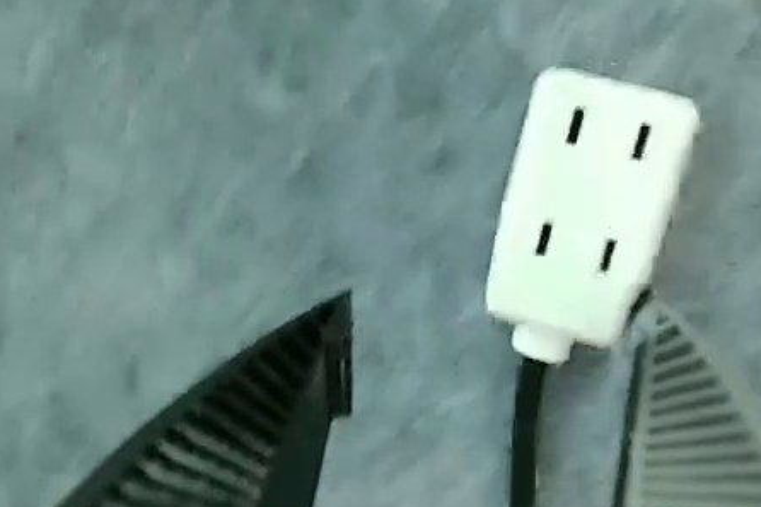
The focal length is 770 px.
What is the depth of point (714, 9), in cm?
14.6
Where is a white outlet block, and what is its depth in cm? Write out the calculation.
Pixel: (596, 210)
Edge pixels: (555, 330), (622, 82)
Size in the image = sqrt((622 - 555)^2 + (330 - 82)^2) = 257 px
Actual size: about 4.7 cm
Depth = focal length * actual size / size in the image = 770 * 4.7 / 257 = 14.1 cm
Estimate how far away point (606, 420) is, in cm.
16.1
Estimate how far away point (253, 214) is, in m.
0.168
